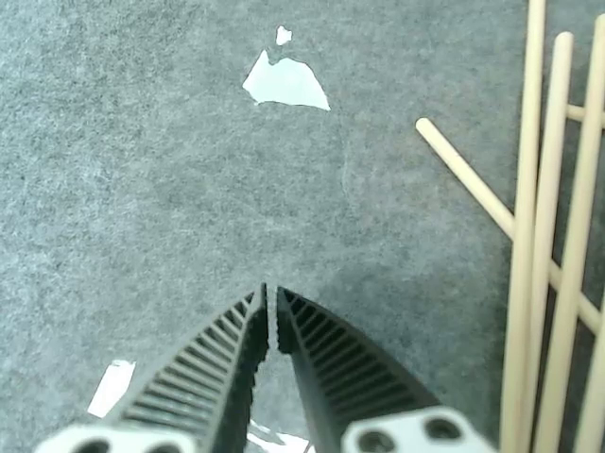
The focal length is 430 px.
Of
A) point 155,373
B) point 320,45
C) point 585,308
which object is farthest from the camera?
point 320,45

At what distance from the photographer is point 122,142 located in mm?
196

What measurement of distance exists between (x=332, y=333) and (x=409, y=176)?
0.080m

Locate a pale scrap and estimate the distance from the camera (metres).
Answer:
(285, 82), 0.184 metres

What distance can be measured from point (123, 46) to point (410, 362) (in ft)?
0.633

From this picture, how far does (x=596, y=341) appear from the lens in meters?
0.133

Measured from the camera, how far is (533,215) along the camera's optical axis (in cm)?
14.5

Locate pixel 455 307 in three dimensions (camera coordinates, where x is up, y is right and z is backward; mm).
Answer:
(-28, 53, -148)

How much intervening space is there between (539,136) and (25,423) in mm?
228

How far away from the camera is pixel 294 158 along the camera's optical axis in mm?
175

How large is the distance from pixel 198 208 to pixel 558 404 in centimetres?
14.3

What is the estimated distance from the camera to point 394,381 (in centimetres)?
8.7

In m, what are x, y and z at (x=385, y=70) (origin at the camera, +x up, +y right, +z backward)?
(0.064, 0.034, -0.175)

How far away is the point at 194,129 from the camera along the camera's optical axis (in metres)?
0.189

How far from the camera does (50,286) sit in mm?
186

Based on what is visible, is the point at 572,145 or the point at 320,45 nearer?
the point at 572,145

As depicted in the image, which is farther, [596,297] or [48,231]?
[48,231]

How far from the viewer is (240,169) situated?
0.179 m
